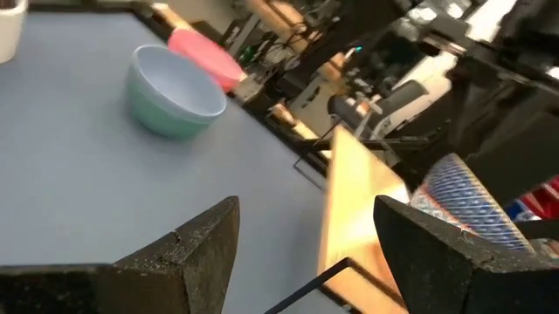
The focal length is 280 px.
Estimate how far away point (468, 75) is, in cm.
28.8
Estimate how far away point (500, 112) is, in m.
0.29
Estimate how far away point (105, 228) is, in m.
0.30
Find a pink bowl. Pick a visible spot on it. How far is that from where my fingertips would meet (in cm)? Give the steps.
Where the fingertips would meet: pixel (308, 209), depth ≈ 11.0 cm
Pink bowl: pixel (189, 44), depth ≈ 53.7 cm
Forward = object depth - fingertip depth = 53.7 - 11.0 = 42.7 cm
Right of the fingertips ≈ -18.8 cm
Down from the fingertips ≈ -24.0 cm
Straight-line distance = sqrt(forward^2 + right^2 + down^2) = sqrt(42.7^2 + (-18.8)^2 + (-24.0)^2) = 52.5 cm
